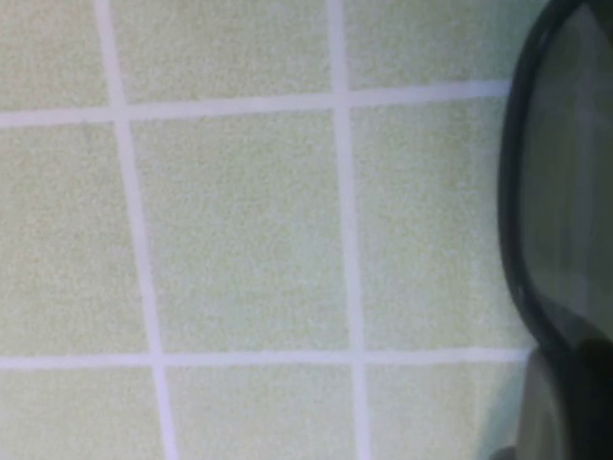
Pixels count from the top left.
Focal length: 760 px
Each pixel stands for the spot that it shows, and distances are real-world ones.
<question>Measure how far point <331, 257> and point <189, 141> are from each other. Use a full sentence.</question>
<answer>A straight line from point <331, 257> to point <189, 141> would be 3 cm long.</answer>
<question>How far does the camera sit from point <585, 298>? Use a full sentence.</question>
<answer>Point <585, 298> has a depth from the camera of 14 cm.</answer>
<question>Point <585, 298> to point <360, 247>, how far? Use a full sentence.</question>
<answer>As the crow flies, point <585, 298> to point <360, 247> is 4 cm.</answer>
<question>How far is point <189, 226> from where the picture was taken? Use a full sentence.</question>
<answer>The camera depth at point <189, 226> is 14 cm.</answer>
